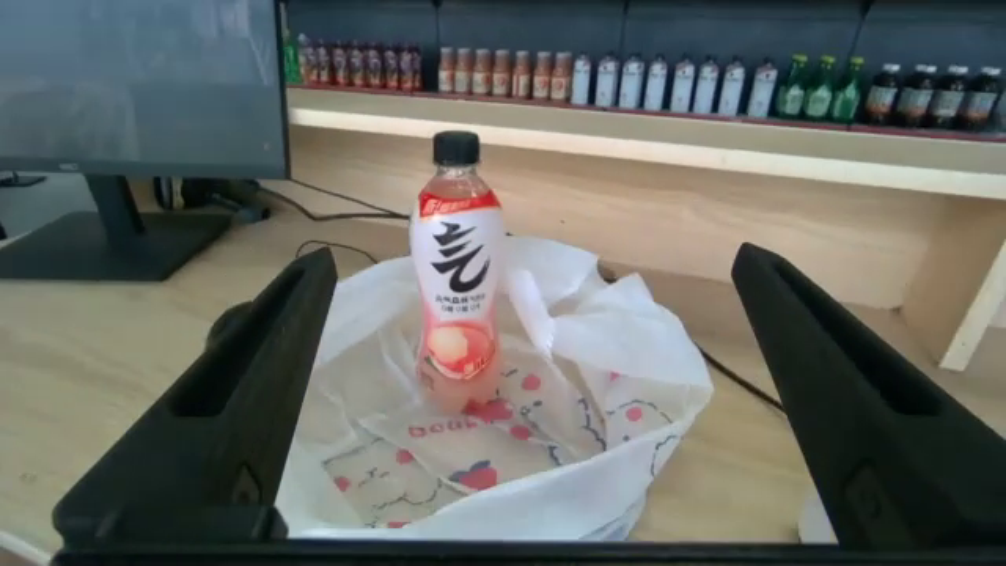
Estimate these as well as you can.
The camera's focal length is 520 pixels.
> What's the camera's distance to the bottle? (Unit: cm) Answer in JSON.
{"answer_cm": 33.5}
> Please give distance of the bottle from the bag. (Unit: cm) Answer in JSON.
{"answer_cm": 13.7}
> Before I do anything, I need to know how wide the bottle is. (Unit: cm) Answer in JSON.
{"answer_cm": 5.6}
